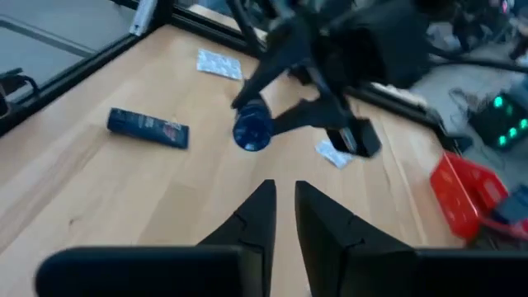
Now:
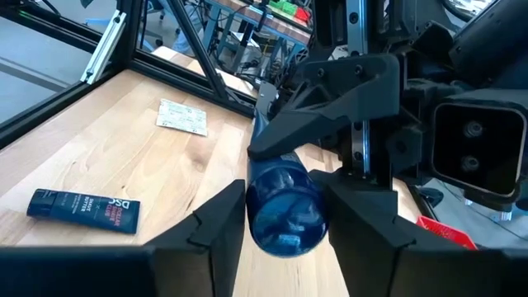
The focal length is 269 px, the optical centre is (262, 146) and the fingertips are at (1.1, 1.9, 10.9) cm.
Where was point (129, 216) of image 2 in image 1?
[182, 136]
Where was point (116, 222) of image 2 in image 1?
[172, 138]
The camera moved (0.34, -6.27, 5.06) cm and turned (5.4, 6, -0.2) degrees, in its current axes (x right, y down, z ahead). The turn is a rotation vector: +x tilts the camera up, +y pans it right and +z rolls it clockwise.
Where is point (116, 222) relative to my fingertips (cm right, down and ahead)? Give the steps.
Same point in image 1: (172, 138)
Lens distortion: small
Without the rotation = (172, 138) rotated by (-5.4, -6, 0.2) degrees = (139, 163)
Shift in y = 163 - 222 = -59 px
Pixels from centre = 163 - 146 = 17 px
Depth = (focal length · move down - pixels from centre · move ahead) / shift = (269 · (-6.27) - 17 · 5.06) / (-59) = (-1686.63 - 86.02) / (-59) = -1772.65 / (-59) = 30.0 cm
Right of the camera = (x - centre x) · depth / focal length = (116 - 262) · 30.0 / 269 = -16.3 cm
Down from the camera = (y - centre y) · depth / focal length = (222 - 146) · 30.0 / 269 = 8.5 cm
From the fingertips = (right, down, depth) - fingertips = (-16.3, 8.5, 30.0) - (1.1, 1.9, 10.9) = (-17.4, 6.6, 19.1) cm
Between the fingers? no
